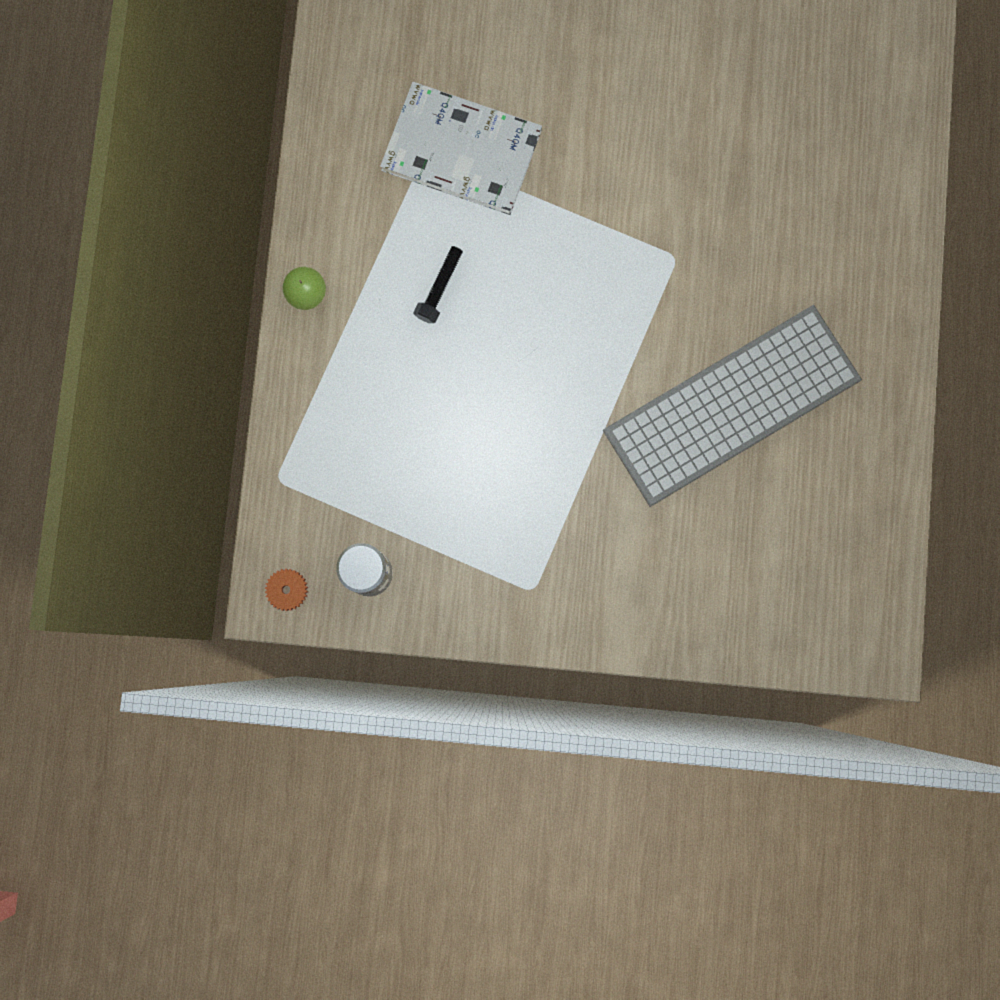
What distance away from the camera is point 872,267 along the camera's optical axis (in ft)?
6.263

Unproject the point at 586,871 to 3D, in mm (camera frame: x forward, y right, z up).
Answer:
(2553, 170, -728)

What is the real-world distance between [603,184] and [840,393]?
463 mm

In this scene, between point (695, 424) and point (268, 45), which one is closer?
point (695, 424)

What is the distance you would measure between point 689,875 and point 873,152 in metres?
1.408

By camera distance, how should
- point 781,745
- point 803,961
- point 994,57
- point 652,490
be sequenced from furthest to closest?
point 994,57, point 803,961, point 652,490, point 781,745

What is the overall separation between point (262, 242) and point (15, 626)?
92.7 cm

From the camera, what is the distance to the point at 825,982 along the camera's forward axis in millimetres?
2528

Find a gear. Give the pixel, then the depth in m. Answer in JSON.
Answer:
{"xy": [294, 593], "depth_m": 1.839}

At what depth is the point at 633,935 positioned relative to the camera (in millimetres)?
2539

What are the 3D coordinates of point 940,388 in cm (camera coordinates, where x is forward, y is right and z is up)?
(266.7, 90.2, 22.8)

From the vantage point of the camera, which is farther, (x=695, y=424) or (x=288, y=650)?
(x=288, y=650)

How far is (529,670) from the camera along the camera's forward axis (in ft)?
8.531

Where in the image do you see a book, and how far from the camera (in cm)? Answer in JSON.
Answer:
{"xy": [461, 148], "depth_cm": 191.1}

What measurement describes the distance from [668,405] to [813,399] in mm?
208

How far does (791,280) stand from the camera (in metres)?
1.907

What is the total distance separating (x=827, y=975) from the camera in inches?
99.58

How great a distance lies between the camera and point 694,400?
73.49 inches

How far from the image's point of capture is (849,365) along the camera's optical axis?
1.875 metres
